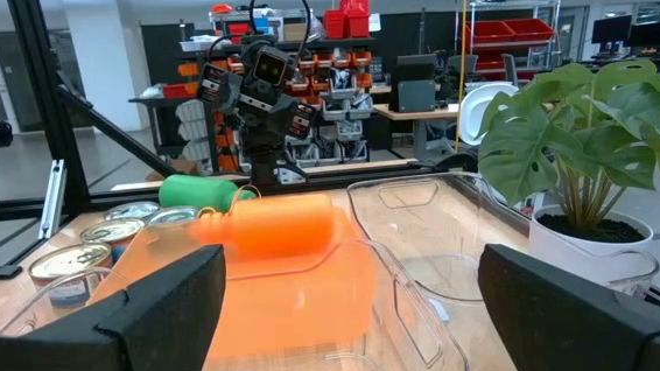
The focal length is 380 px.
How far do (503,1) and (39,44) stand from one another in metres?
4.547

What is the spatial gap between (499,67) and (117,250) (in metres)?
3.976

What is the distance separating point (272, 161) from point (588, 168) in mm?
524

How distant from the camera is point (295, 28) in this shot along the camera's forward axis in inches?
90.72

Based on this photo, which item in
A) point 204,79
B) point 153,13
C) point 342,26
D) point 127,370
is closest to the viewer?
point 127,370

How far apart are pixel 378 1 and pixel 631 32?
268.8 cm

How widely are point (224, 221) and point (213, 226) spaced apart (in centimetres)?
1.5

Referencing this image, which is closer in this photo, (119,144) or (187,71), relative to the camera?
(119,144)

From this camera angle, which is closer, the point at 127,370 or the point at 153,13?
the point at 127,370

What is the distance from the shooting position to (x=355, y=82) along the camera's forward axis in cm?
216.2

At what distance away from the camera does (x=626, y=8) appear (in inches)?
164.82

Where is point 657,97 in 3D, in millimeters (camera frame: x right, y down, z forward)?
(262, -70, 314)

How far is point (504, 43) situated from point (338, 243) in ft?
12.779

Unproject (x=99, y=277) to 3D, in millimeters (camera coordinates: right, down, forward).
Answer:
(-268, 106, 426)

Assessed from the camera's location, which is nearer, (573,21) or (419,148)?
(419,148)

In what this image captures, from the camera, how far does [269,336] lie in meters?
0.362

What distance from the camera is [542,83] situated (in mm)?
342

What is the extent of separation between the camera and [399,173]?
2.645ft

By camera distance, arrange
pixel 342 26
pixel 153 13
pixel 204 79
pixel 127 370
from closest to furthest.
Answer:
pixel 127 370, pixel 204 79, pixel 342 26, pixel 153 13

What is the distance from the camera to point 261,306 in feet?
1.340

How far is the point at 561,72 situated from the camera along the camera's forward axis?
0.351 metres

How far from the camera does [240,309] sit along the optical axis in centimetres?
40.3

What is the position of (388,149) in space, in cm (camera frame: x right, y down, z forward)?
(55.0, -33.1, 360.7)
